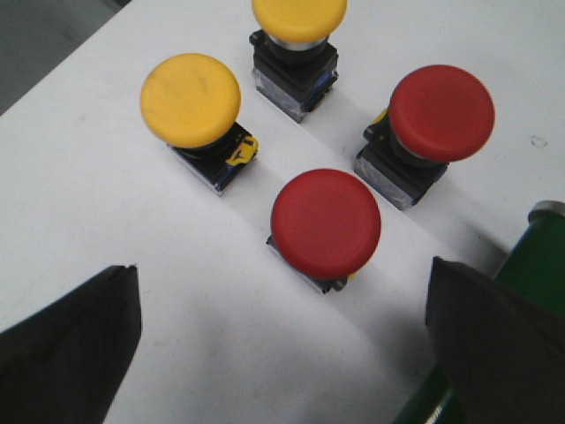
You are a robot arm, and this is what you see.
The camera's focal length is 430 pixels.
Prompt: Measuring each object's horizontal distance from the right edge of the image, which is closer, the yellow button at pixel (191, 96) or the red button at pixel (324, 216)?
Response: the red button

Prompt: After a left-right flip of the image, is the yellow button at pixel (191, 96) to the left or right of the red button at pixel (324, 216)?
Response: right

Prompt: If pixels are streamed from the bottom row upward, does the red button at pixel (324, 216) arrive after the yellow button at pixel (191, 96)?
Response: no

